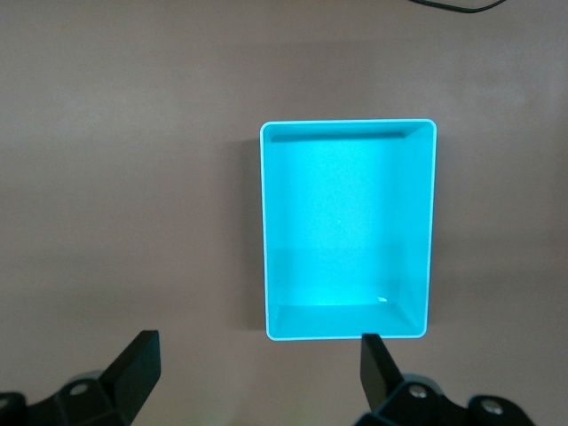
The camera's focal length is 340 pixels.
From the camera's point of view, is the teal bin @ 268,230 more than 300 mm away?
Yes.
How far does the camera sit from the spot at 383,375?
The distance from the camera to the spot at 383,375 is 114 mm.
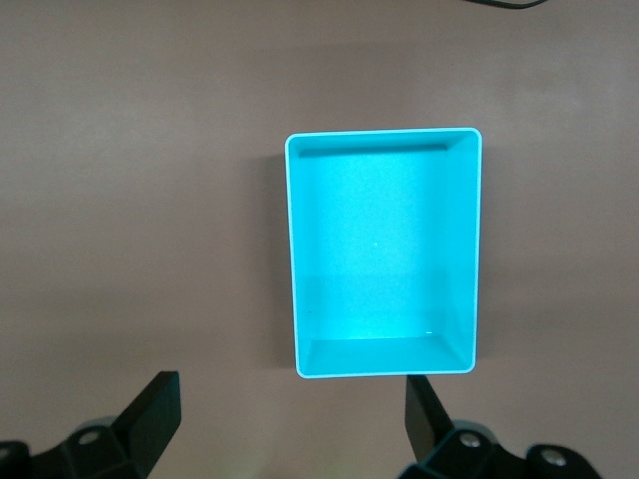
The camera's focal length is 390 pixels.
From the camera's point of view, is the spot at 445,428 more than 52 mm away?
Yes.
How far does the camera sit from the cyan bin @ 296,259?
The distance from the camera to the cyan bin @ 296,259 is 506 mm.
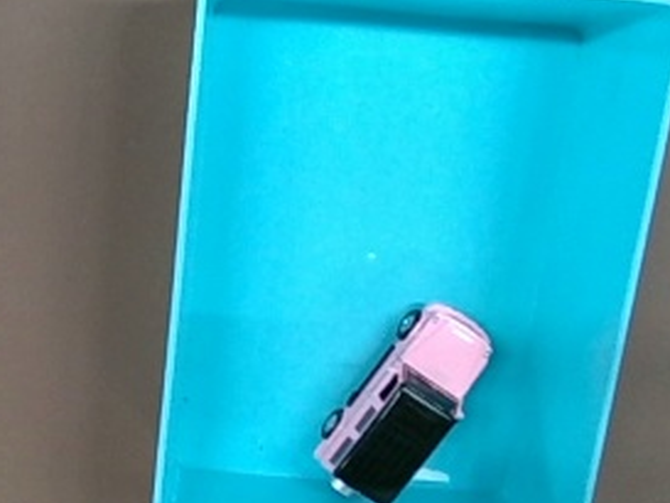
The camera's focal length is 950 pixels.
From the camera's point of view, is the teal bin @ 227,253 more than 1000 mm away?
No.
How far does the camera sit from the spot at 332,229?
The distance from the camera to the spot at 332,229 is 589 mm.
